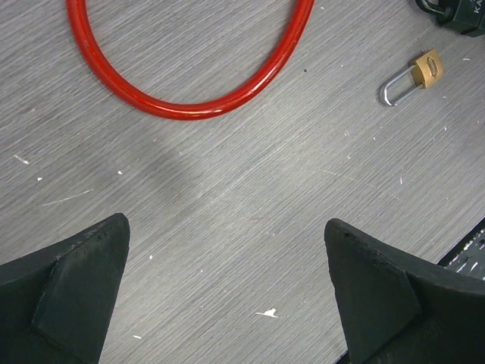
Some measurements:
The black padlock at (465, 15) lands on which side, left or right, if the image is flipped top-to-bottom? right
What sign is the black padlock at (465, 15)'s horizontal offset from centre if rightward counts as positive, positive or negative? positive
